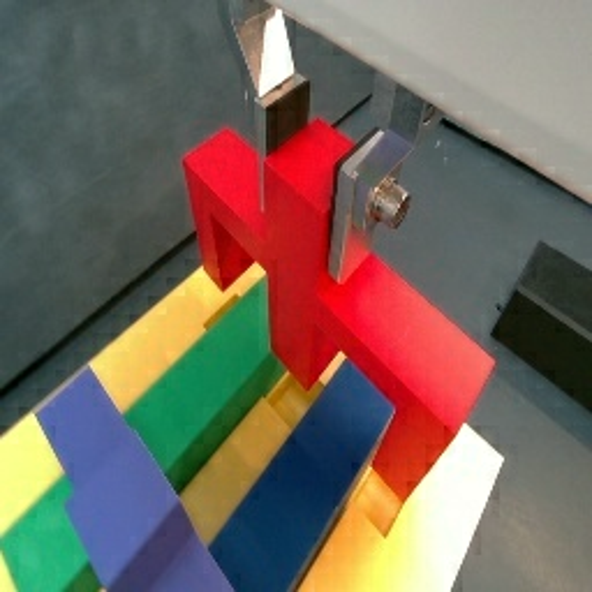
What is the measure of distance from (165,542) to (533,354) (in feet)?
1.035

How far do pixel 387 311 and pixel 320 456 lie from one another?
0.079 m

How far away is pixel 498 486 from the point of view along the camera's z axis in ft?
0.872

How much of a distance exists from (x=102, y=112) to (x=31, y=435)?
222mm

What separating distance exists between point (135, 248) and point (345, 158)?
28.5 cm

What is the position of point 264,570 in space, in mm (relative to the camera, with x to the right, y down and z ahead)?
(-11, 92, 163)

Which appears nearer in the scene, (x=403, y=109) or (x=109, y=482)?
(x=403, y=109)

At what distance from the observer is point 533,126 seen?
0.062 meters

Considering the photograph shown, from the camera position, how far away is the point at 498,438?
0.285 m

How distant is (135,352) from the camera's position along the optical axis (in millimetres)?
249

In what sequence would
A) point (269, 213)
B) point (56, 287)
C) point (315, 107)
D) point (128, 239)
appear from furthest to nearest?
point (315, 107)
point (128, 239)
point (56, 287)
point (269, 213)

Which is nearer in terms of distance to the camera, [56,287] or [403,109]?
[403,109]

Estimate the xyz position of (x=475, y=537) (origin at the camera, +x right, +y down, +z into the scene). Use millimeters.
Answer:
(129, 124, 248)

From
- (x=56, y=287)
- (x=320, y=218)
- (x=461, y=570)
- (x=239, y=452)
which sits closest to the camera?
(x=320, y=218)

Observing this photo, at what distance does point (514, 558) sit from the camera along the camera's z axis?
0.242 meters

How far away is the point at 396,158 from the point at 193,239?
12.12 inches

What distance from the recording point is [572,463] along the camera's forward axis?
0.908ft

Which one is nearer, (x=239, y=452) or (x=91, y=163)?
(x=239, y=452)

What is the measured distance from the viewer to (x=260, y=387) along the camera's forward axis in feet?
0.761

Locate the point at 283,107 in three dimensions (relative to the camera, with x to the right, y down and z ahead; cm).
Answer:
(-0.2, -5.1, 12.8)

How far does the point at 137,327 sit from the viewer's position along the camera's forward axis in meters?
0.260

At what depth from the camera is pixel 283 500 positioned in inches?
7.00

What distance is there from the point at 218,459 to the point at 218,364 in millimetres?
42
